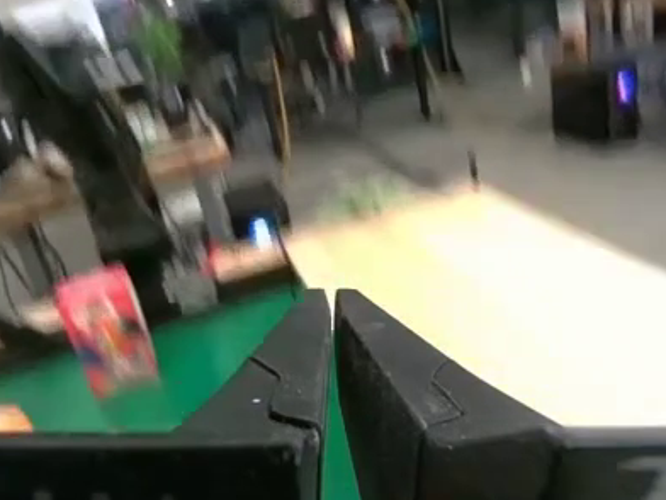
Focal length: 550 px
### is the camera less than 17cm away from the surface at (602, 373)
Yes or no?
No.

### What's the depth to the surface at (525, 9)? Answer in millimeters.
Roughly 4628mm.

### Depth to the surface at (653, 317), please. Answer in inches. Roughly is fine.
Roughly 12in.

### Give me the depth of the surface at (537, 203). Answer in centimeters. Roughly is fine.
Roughly 274cm.

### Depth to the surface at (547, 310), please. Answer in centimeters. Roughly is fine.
Roughly 34cm.

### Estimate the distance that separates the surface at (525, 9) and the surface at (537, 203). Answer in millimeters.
Roughly 2657mm.

